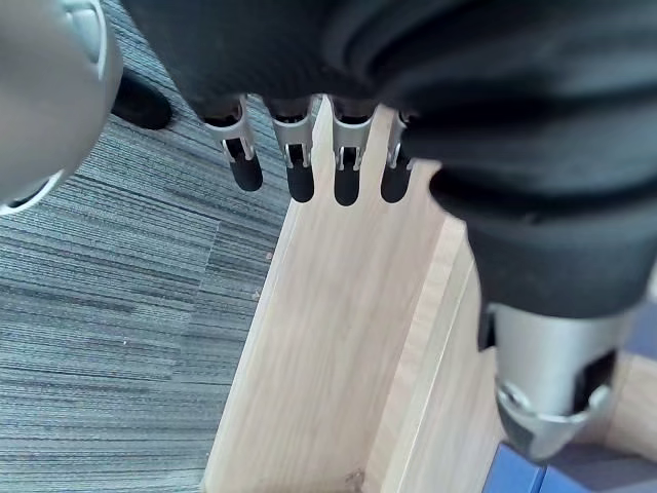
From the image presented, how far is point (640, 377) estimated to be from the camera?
39.4cm

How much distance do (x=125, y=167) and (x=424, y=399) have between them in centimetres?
54.3

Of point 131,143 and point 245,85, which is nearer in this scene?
point 245,85

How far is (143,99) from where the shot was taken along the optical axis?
47.2cm

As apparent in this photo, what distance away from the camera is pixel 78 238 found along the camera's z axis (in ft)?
1.587

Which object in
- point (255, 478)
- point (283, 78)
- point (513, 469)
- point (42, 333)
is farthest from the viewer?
point (255, 478)

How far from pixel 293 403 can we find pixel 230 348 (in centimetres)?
16.6

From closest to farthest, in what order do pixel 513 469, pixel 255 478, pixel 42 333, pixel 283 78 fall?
pixel 283 78
pixel 513 469
pixel 42 333
pixel 255 478

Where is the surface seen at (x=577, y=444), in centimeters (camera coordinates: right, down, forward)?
(28.0, 21.9, 35.5)

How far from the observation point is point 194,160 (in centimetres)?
53.8

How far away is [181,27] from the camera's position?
0.052m

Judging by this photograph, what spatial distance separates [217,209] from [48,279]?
27.2 centimetres

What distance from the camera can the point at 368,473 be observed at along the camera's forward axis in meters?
0.707

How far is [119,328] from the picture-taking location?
52.7 cm

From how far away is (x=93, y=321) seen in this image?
0.510 m

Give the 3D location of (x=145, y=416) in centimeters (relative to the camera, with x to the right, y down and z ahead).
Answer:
(-35.0, 29.6, 56.6)

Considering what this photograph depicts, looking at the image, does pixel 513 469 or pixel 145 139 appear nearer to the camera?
pixel 513 469

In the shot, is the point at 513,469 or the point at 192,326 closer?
the point at 513,469

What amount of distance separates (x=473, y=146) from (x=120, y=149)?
595 mm

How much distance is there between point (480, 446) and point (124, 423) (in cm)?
59.3

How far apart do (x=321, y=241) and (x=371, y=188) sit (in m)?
0.145

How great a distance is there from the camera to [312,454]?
0.654 m

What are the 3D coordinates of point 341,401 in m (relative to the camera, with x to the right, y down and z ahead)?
(0.011, 0.313, 0.663)
